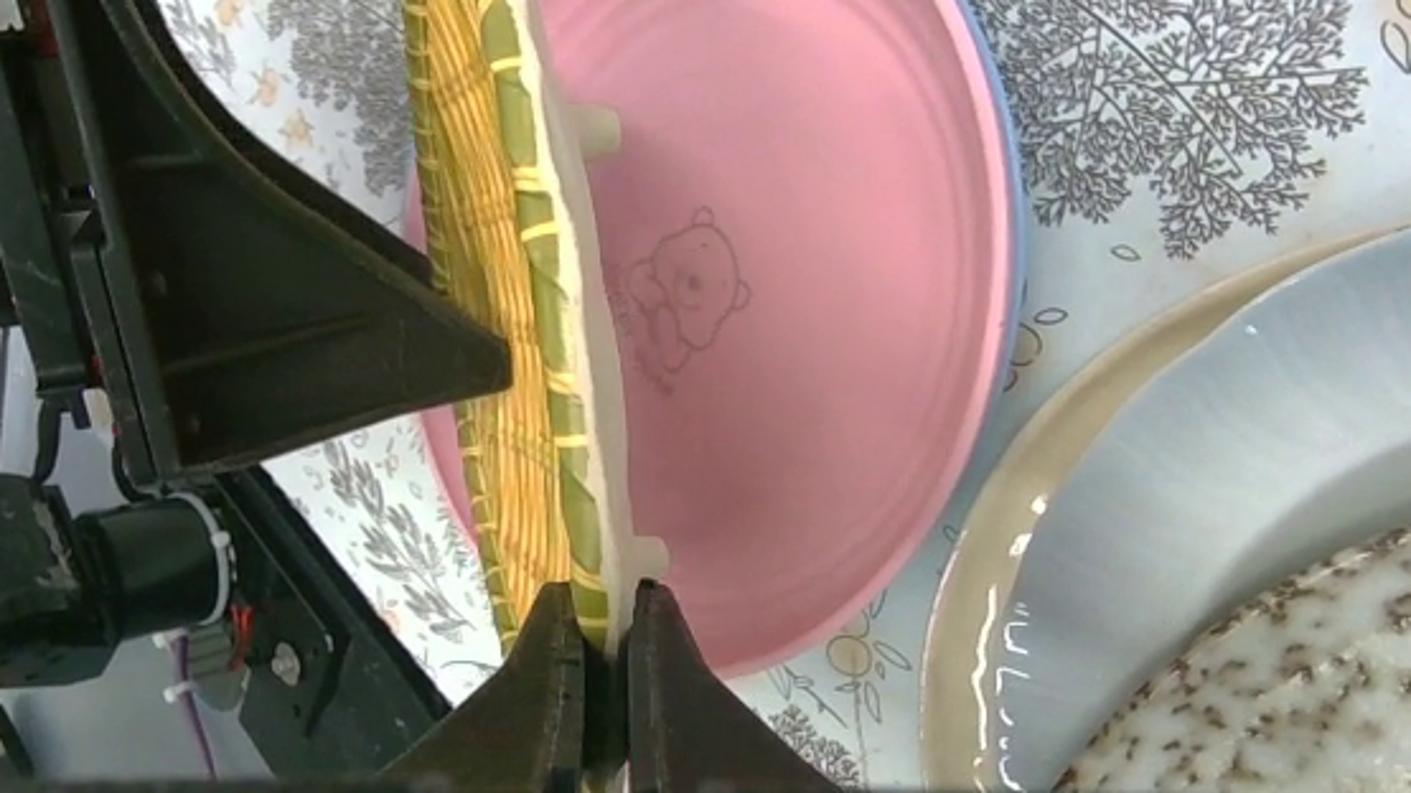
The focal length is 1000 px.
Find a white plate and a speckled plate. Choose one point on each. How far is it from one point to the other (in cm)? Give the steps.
White plate: pixel (1277, 443), depth ≈ 15.7 cm
Speckled plate: pixel (1295, 715), depth ≈ 16.3 cm
Difference across the image ≈ 4.5 cm
Depth difference = 16.3 − 15.7 = 0.6 cm
Total distance = √(difference across the image² + depth difference²) = √(4.5² + 0.6²) = 4.5 cm
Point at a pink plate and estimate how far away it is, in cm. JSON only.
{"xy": [804, 194], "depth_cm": 23.5}
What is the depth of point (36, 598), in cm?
38.9
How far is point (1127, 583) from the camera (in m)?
0.175
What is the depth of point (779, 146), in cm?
23.9
